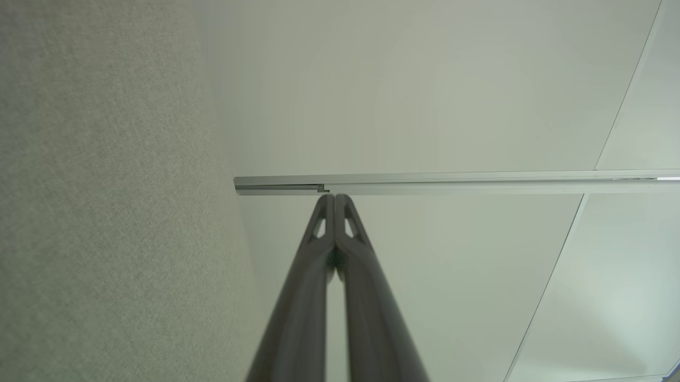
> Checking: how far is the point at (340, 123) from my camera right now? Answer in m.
Close to 0.665 m.
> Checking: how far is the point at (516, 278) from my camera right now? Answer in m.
Close to 0.913 m.
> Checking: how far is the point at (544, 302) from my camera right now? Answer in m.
Close to 0.991 m.
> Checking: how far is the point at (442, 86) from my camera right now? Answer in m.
Close to 0.621 m.
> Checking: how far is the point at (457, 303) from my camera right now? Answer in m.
Close to 0.964 m.
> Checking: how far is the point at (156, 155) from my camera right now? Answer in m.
Close to 0.226 m.
